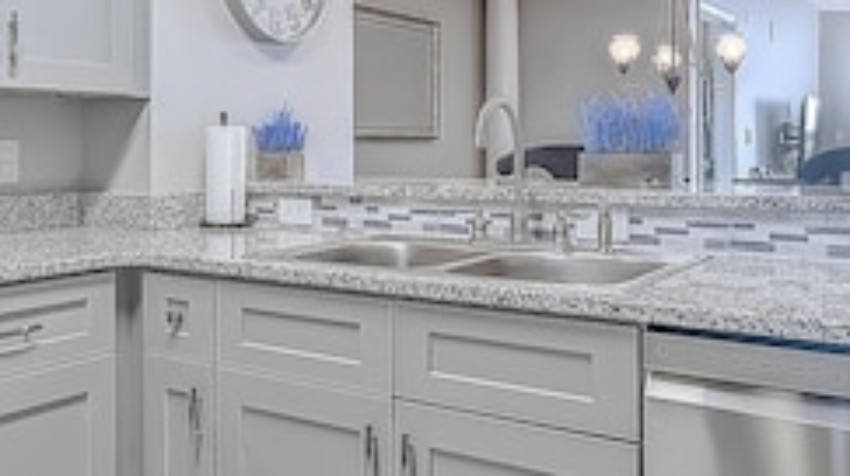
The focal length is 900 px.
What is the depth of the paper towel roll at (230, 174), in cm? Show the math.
Endpoints: (228, 123), (225, 226)
Actual size ≈ 31.4 cm
Size in pixels = √((228 - 225)² + (226 - 123)²) = 103 px
Distance = focal length · actual size / size in pixels = 900 · 31.4 / 103 = 274.4 cm
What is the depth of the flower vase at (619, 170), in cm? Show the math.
Endpoints: (578, 170), (673, 171)
Actual size ≈ 25.4 cm
Size in pixels = √((673 - 578)² + (171 - 170)²) = 95 px
Distance = focal length · actual size / size in pixels = 900 · 25.4 / 95 = 240.6 cm
